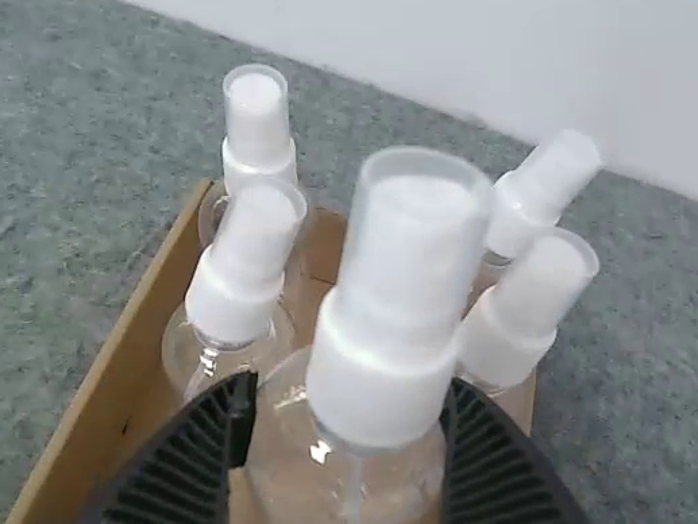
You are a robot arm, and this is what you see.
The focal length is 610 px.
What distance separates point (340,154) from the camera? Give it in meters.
Approximately 0.441 meters

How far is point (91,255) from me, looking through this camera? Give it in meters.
Approximately 0.354 meters

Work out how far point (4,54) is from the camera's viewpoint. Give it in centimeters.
Approximately 43.4 centimeters

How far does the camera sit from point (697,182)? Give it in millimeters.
Approximately 455 millimeters

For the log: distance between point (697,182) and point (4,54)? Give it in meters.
Approximately 0.511 meters

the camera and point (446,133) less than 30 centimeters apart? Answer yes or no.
No

